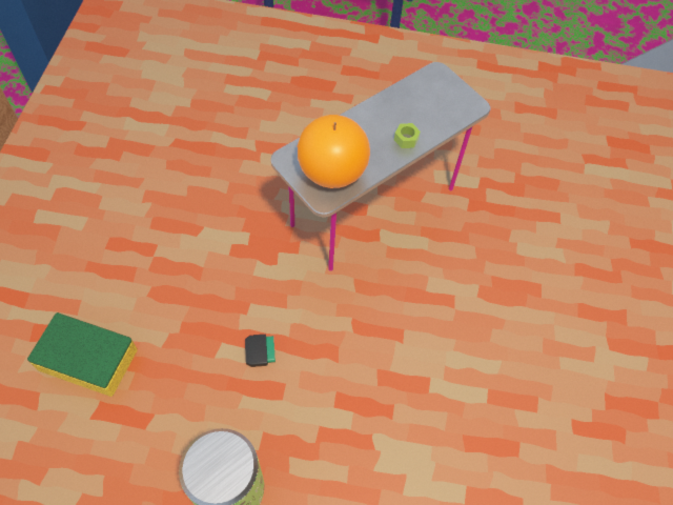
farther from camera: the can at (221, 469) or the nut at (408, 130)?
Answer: nut
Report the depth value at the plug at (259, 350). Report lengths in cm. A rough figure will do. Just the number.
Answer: 80
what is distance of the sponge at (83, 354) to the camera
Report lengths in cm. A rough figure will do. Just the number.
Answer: 77
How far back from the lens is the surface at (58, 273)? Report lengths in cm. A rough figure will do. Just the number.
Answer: 86
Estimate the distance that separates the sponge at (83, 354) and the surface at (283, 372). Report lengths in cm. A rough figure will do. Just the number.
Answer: 23
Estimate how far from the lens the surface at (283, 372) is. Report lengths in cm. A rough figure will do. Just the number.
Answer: 80
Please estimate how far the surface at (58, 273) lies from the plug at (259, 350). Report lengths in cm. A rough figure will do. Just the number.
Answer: 28
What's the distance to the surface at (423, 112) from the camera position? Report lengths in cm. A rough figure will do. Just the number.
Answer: 81
